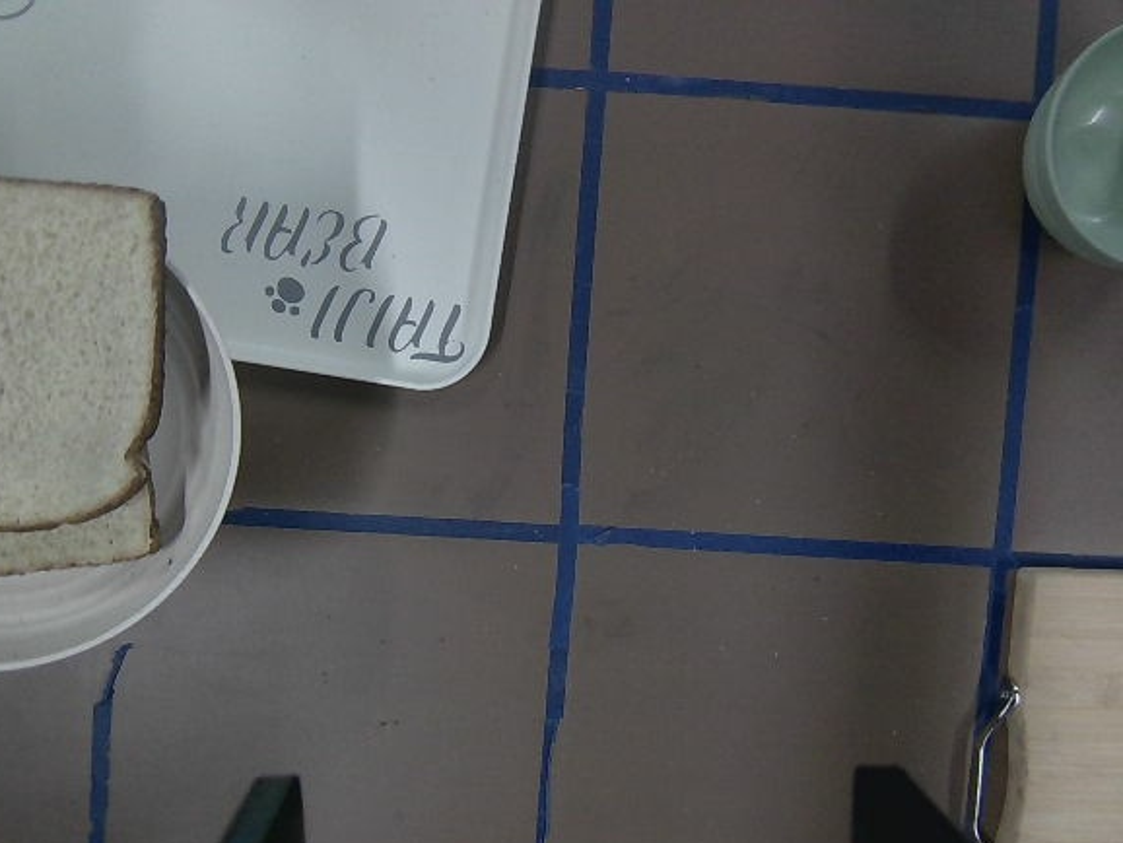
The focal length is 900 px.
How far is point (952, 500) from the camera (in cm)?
48.8
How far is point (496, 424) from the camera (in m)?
0.482
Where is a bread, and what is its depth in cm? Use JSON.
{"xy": [20, 286], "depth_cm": 30.9}
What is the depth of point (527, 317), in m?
0.478
